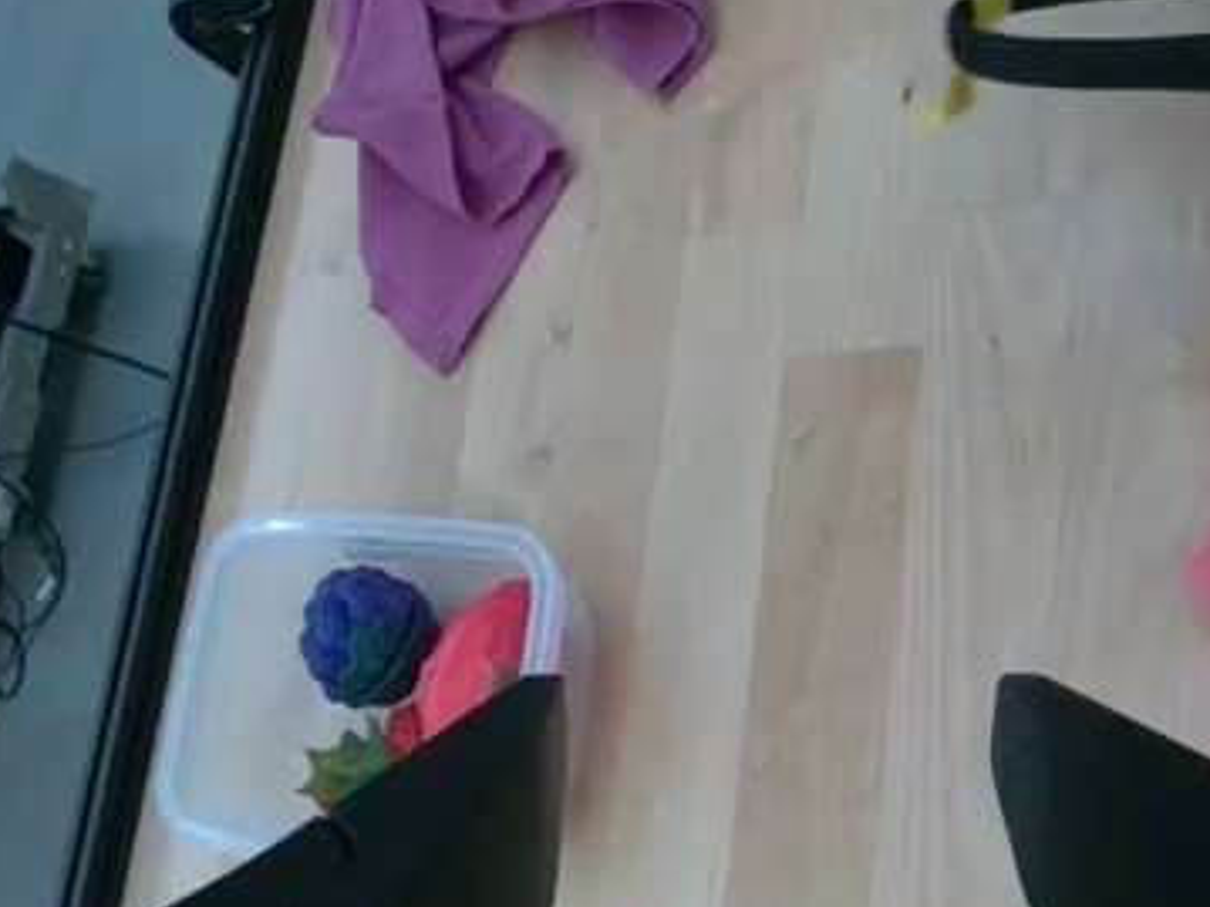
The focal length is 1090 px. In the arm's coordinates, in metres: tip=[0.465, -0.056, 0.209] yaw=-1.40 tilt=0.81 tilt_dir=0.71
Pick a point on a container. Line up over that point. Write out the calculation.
Container: at (251, 716)
Spot straight below the gripper: (1114, 836)
Gap right in the picture ≈ -0.313 m
Gap up in the picture ≈ 0.054 m
Picture right, in the arm's axes = (cos(yaw), sin(yaw)) = (cos(-1.40), sin(-1.40)) = (0.170, -0.985)
Picture up, in the arm's axes = (-sin(yaw), cos(yaw)) = (0.985, 0.170)
Move = gap right × picture right + gap up × picture up = -0.313 × (0.170, -0.985) + 0.054 × (0.985, 0.170) = (0.000, 0.317) m
Goal = tip + move = (0.465, -0.056) + (0.000, 0.317) = (0.465, 0.261) m
Length of the move = √(0.000² + 0.317²) = 0.317 m
Lined up before the move (within 0.02 m)? 0.317 ≥ 0.02, so no
